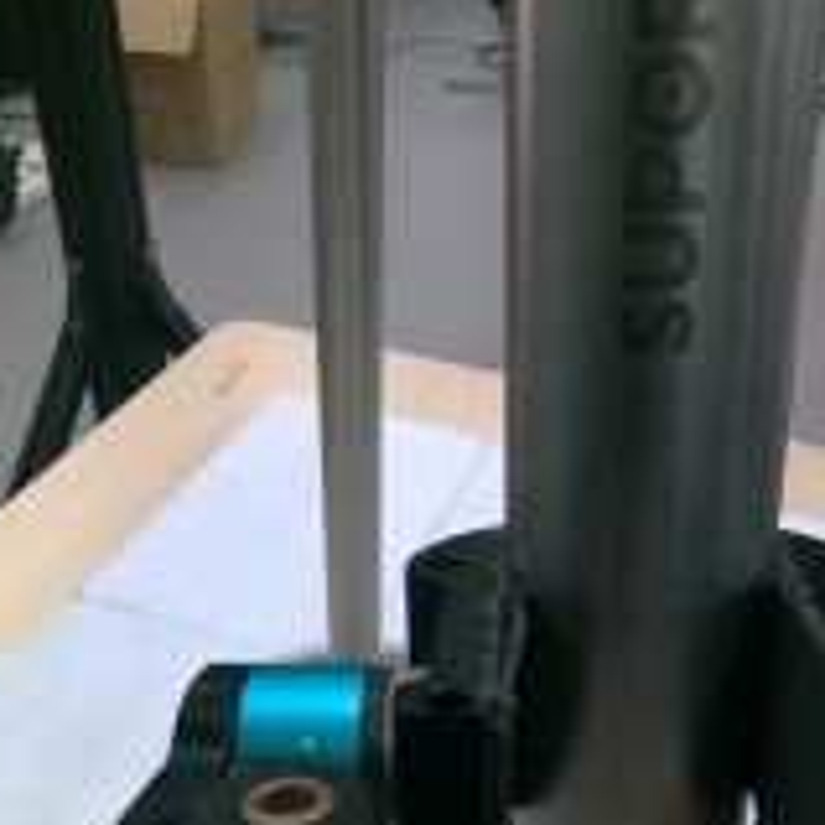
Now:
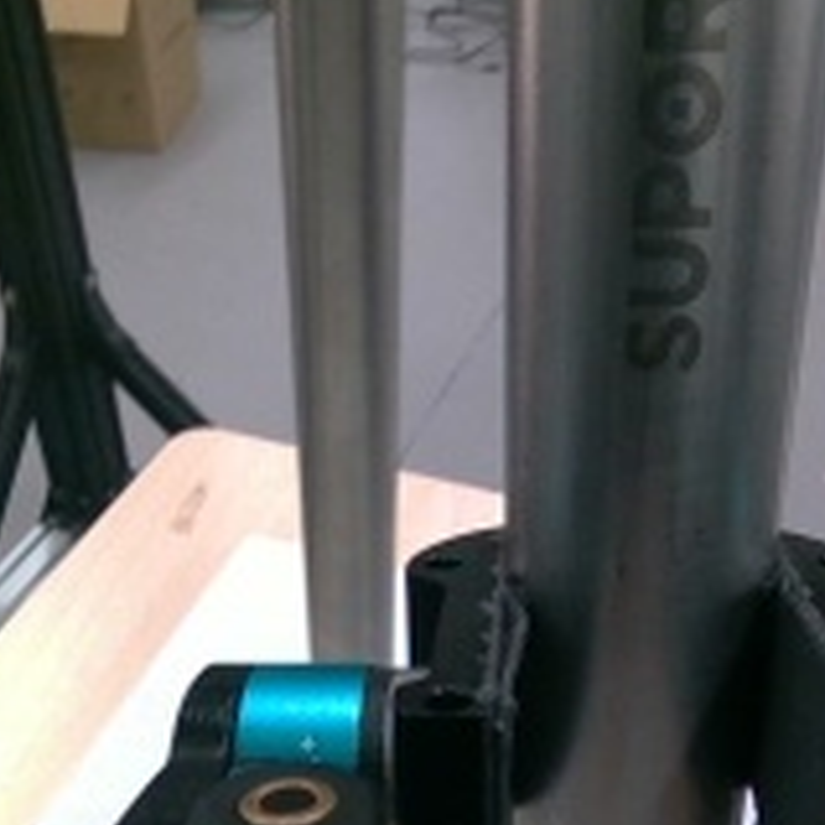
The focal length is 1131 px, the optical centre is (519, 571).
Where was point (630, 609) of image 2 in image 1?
moved
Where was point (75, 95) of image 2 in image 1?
[143, 114]
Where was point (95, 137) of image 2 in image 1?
[161, 152]
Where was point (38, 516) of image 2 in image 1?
hidden
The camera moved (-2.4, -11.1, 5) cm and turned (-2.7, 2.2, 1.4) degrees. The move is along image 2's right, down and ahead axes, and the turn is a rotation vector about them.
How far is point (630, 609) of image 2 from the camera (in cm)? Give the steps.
Match in image 1: it moved, so can't triangulate
Depth by eye ≈ 8.4 cm
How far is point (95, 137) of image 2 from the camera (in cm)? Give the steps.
Match in image 1: (161, 152)
Lens distortion: small
With the camera's turn undone = (161, 152) rotated by (2.7, -2.2, -1.4) degrees = (94, 94)
Disparity in y = 94 - 137 = -43 px
Pixels from centre = 94 - 571 = -477 px
Depth = (focal length × move down - pixels from centre × move ahead) / disparity = (1131 × (-11.1) - (-477) × 5) / (-43) = (-12554.1 - (-2385)) / (-43) = -10169.1 / (-43) = 236.5 cm
